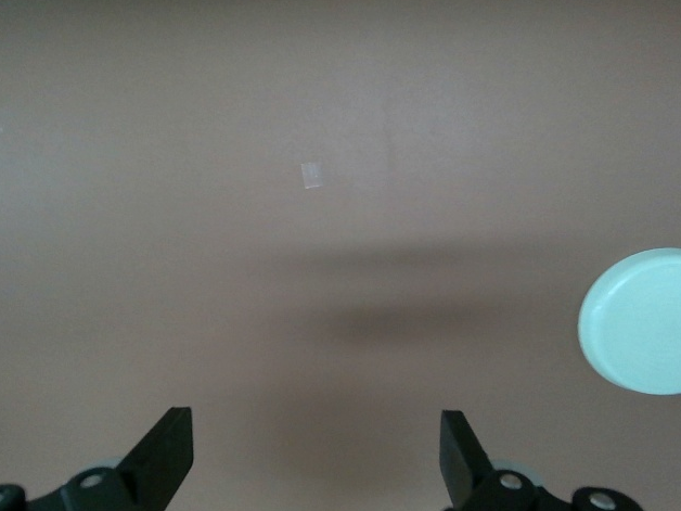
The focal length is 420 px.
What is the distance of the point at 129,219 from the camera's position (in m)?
0.55

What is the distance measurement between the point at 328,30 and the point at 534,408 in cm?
52.6

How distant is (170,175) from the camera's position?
1.753 feet

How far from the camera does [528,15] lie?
449 mm

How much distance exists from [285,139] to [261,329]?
247mm

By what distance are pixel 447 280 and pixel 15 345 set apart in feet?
2.05

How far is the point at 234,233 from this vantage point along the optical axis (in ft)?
1.77

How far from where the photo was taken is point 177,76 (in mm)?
509

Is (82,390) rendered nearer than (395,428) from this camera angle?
No

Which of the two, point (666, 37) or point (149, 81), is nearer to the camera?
point (666, 37)

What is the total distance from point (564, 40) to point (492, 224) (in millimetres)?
209

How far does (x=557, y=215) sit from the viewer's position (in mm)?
484

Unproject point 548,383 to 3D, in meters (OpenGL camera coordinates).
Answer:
(0.263, -0.162, -0.526)

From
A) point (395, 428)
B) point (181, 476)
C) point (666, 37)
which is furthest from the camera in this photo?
point (395, 428)

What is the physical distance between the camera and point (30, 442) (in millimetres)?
644

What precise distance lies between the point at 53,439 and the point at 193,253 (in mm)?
387

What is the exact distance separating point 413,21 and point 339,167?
0.588 feet

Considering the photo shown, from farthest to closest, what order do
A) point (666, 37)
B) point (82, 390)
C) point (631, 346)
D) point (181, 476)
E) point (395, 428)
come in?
point (82, 390), point (395, 428), point (631, 346), point (666, 37), point (181, 476)

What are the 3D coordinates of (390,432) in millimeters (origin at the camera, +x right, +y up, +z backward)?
(68, -239, -564)

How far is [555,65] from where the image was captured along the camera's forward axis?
1.491 feet

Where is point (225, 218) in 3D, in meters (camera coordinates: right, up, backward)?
(-0.147, 0.047, -0.536)

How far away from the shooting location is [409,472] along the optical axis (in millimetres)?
573

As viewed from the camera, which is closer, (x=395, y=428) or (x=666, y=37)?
(x=666, y=37)
